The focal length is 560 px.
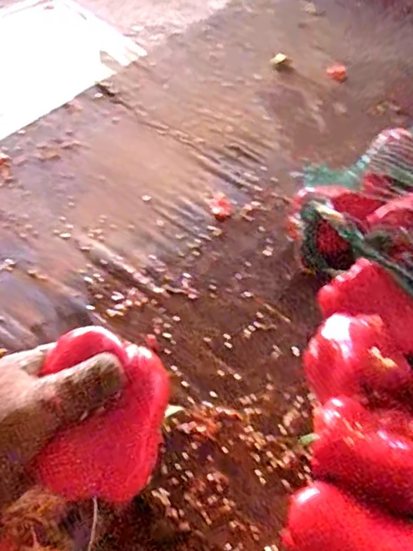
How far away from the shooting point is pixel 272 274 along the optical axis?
68.7cm

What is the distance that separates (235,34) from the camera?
3.382 ft

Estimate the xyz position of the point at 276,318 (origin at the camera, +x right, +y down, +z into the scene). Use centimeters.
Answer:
(7.9, 5.3, 64.8)

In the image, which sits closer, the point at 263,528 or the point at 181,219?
the point at 263,528

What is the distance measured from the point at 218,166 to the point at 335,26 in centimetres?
42.9

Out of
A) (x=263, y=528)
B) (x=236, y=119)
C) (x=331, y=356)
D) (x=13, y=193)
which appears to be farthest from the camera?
(x=236, y=119)

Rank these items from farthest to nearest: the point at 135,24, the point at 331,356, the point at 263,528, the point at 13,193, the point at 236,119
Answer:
1. the point at 135,24
2. the point at 236,119
3. the point at 13,193
4. the point at 331,356
5. the point at 263,528

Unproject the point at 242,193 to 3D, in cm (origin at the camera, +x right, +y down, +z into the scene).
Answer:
(4.6, -10.3, 78.3)

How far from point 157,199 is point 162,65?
30.3cm

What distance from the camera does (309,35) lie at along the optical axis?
41.35 inches

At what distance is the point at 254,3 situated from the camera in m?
1.11

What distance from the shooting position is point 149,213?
729mm

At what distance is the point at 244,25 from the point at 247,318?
2.035 feet

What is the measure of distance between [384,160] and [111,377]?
1.683 feet

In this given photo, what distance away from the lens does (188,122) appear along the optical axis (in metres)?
0.86

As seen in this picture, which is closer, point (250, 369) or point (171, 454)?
point (171, 454)

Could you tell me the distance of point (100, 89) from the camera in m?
0.89

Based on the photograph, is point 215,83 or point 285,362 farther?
point 215,83

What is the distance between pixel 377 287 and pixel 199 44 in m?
0.58

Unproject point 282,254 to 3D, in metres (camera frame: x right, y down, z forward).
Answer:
(0.091, -0.020, 0.709)

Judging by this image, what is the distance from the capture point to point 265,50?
1004 millimetres

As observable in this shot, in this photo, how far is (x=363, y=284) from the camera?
61.3cm

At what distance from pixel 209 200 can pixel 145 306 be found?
7.78 inches
